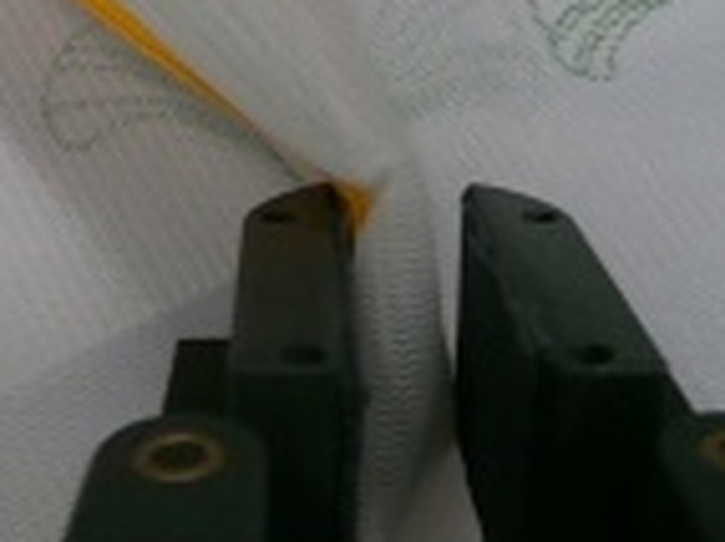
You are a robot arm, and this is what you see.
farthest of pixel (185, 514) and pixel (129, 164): pixel (129, 164)
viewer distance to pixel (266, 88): 0.098m
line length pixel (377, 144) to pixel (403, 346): 0.018m
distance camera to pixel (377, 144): 0.098m
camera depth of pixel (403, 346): 0.095m
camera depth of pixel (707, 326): 0.105m
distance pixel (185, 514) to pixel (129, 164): 0.041m
